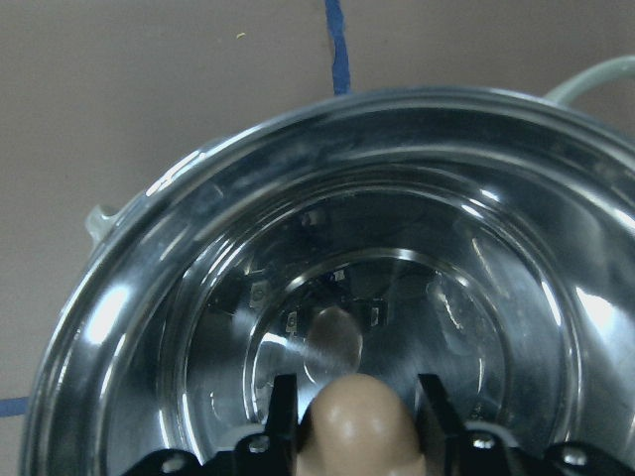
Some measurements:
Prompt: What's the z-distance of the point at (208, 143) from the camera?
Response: That's 25.9 centimetres.

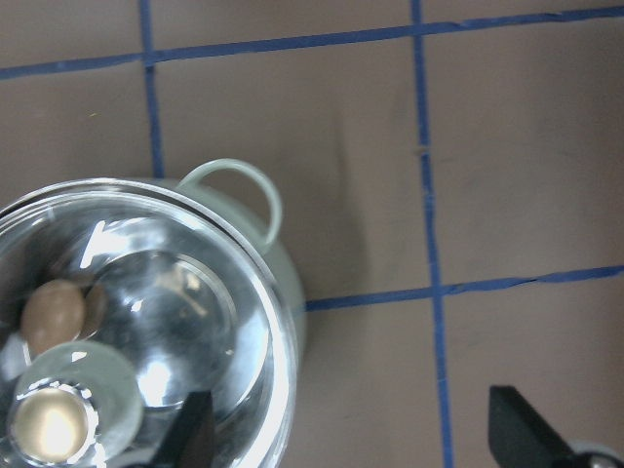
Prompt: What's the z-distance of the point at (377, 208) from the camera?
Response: That's 41.6 centimetres.

